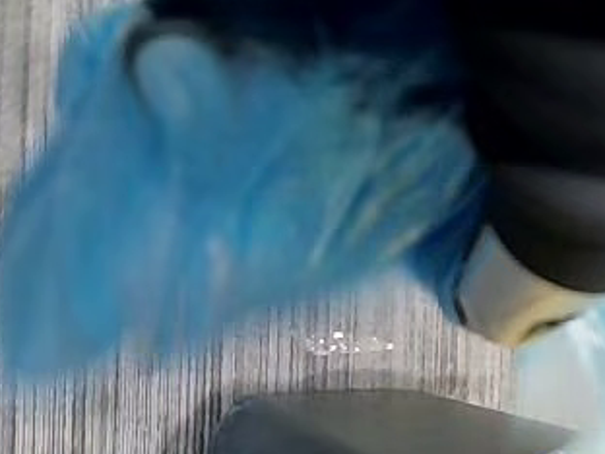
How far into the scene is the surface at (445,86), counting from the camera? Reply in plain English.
Around 9 centimeters.

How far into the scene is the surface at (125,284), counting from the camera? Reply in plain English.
Around 11 centimeters.

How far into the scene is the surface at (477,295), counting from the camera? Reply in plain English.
Around 10 centimeters.

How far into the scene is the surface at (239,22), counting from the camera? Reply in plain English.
Around 10 centimeters.

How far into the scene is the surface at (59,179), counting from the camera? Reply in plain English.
Around 11 centimeters.

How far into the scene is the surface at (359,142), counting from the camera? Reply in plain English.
Around 10 centimeters.

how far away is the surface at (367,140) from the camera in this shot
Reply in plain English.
The camera is 10 centimeters from the surface at (367,140).

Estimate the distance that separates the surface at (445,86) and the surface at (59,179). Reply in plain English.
Estimated: 7 centimeters.

